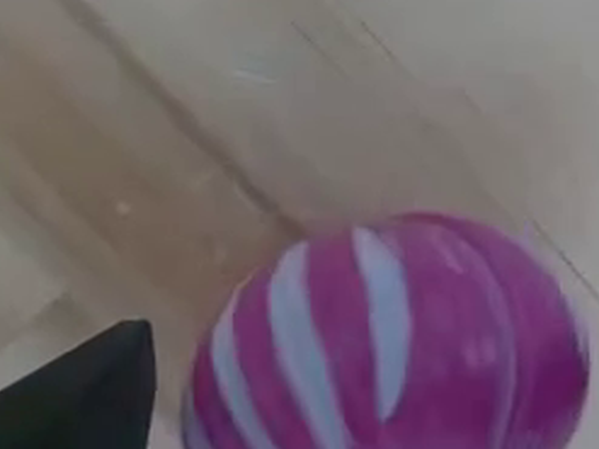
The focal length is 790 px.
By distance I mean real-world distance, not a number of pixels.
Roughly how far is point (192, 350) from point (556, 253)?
6.4 cm

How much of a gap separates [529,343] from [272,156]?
0.174ft

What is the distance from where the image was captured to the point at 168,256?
130 mm

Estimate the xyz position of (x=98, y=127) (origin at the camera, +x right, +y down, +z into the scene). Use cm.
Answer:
(-3.2, -1.5, 12.4)

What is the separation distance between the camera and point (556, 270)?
0.14 meters

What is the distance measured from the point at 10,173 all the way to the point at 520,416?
0.277 ft

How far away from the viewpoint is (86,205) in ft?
0.42

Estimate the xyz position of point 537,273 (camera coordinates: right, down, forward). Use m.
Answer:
(0.031, 0.006, 0.101)

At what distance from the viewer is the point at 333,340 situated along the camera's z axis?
9.1 centimetres

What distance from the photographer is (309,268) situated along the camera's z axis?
0.320ft

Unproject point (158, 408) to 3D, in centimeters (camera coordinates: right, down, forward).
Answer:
(-2.4, 3.2, 13.7)

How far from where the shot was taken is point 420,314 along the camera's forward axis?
9.0 cm

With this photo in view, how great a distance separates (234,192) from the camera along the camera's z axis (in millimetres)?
128

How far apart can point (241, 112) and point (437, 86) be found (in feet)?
0.10

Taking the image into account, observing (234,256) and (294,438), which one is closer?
(294,438)

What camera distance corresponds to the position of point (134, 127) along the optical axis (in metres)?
0.12

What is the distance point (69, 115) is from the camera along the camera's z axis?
12.3 centimetres

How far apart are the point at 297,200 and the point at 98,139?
0.03 m

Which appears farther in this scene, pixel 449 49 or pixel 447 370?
pixel 449 49

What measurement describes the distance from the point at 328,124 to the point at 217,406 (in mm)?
50

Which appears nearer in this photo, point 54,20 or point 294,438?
point 294,438
